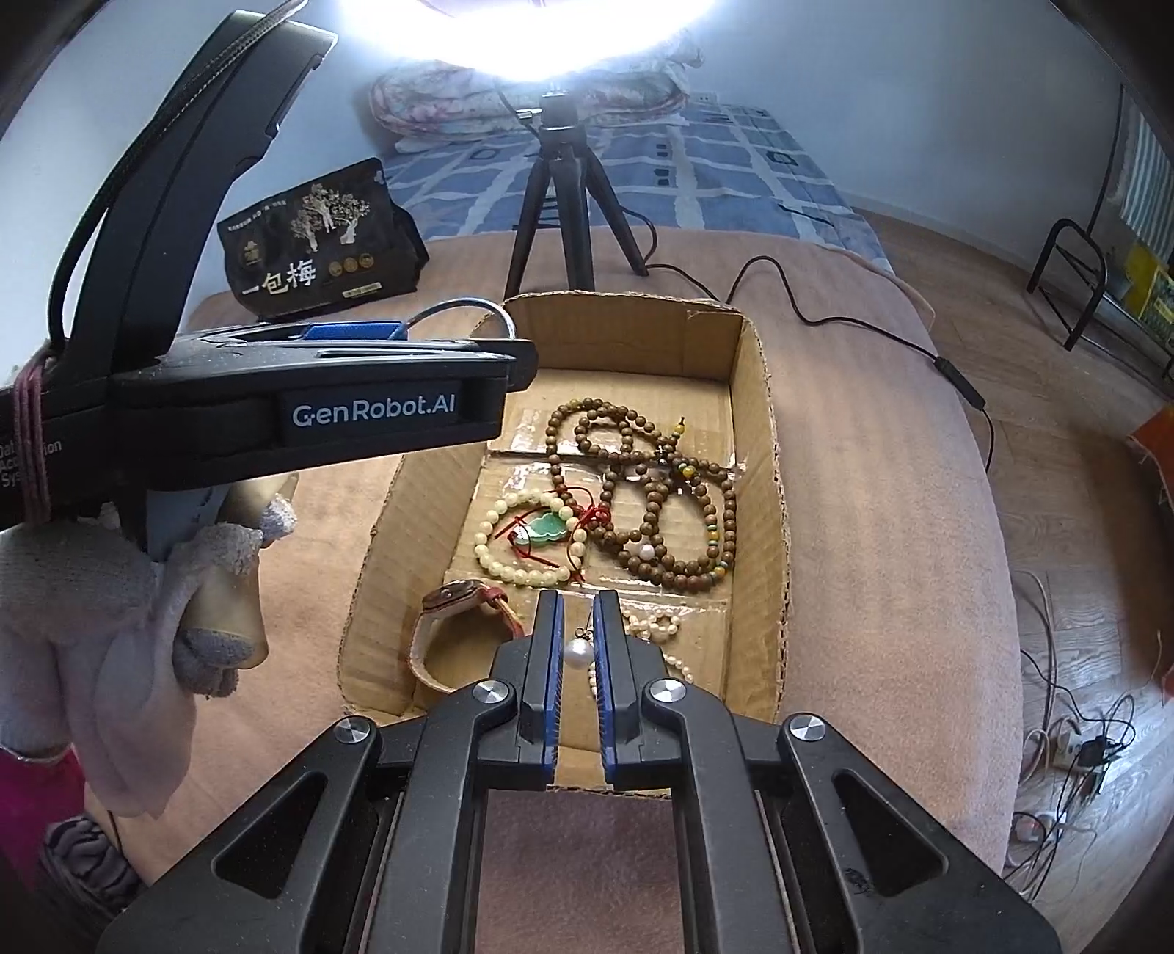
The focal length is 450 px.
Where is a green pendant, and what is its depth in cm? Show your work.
Position in the image: (548, 528)
Edge pixels: (516, 543), (564, 522)
Size in the image = sqrt((564 - 516)**2 + (543 - 522)**2) = 52 px
True size ~ 2.9 cm
Depth = focal length * true size / size in the image = 450 * 2.9 / 52 = 25.1 cm
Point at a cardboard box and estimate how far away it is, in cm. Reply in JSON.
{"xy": [674, 359], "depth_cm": 29.4}
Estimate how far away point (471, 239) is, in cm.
46.1
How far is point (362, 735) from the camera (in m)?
0.06
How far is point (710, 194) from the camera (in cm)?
51.2
